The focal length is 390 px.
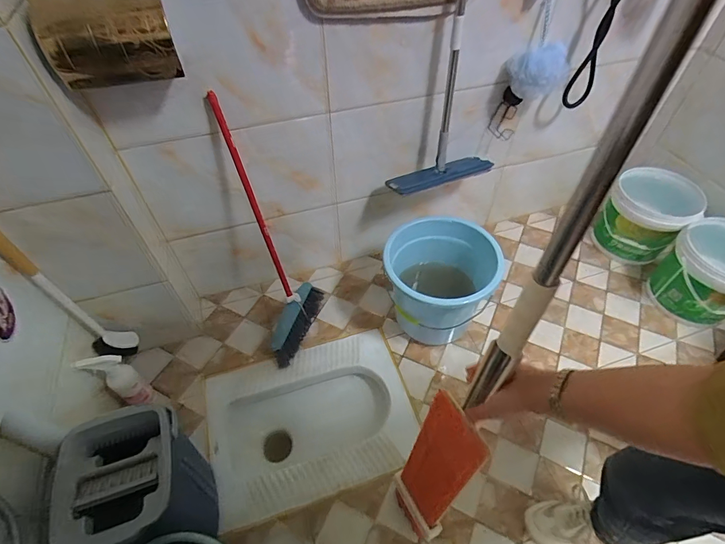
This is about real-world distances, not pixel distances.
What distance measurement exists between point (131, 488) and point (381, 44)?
1.013 metres

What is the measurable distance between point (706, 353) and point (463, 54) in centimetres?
110.2

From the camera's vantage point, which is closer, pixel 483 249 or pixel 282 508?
pixel 282 508

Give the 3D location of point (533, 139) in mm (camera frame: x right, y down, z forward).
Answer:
(554, -431, 1257)

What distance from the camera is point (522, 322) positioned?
16.95 inches

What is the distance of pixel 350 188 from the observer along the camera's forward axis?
1.179 m

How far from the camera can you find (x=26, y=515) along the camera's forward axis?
0.689m

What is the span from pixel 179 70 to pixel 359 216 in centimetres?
67.3

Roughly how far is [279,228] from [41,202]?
1.882 ft

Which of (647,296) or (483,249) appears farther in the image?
(647,296)

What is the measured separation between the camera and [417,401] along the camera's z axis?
107.9 centimetres

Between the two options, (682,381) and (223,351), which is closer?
(682,381)

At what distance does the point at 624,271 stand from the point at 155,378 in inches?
62.45

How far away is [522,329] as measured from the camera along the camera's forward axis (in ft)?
1.425

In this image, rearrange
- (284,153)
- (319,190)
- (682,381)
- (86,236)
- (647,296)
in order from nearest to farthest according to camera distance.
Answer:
(682,381)
(86,236)
(284,153)
(319,190)
(647,296)

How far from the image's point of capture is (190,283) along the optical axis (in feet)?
4.049

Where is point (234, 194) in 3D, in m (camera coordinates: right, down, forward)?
(-0.361, -0.220, 1.094)

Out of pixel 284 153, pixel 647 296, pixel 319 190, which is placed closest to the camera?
pixel 284 153

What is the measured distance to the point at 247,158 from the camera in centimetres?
100.0

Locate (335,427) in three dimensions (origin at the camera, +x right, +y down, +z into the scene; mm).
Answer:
(-84, 492, 1223)

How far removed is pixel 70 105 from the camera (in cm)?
73.9

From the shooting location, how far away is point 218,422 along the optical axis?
42.94 inches

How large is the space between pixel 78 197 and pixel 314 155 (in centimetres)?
54.9
